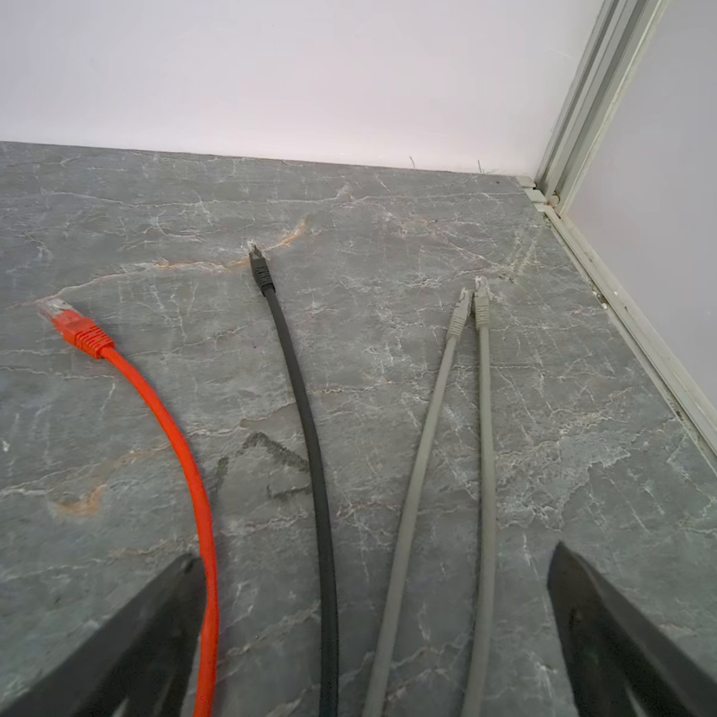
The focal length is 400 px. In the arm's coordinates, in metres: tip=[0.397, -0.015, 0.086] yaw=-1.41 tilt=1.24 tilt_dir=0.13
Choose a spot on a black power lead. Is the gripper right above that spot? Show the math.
Black power lead: at (330, 608)
Going straight down, the gripper lands at: (355, 643)
Offset right in the picture ~ -0.009 m
Offset up in the picture ~ 0.011 m
Picture right, in the arm's axes = (cos(yaw), sin(yaw)) = (cos(-1.41), sin(-1.41)) = (0.160, -0.987)
Picture up, in the arm's axes = (-sin(yaw), cos(yaw)) = (0.987, 0.160)
Move = offset right * picture right + offset up * picture up = -0.009 * (0.160, -0.987) + 0.011 * (0.987, 0.160) = (0.009, 0.011) m
Goal = tip + move = (0.397, -0.015) + (0.009, 0.011) = (0.406, -0.004) m
Length of the move = sqrt(0.009**2 + 0.011**2) = 0.014 m
Lined up (within 0.02 m)? 0.014 < 0.02, so yes
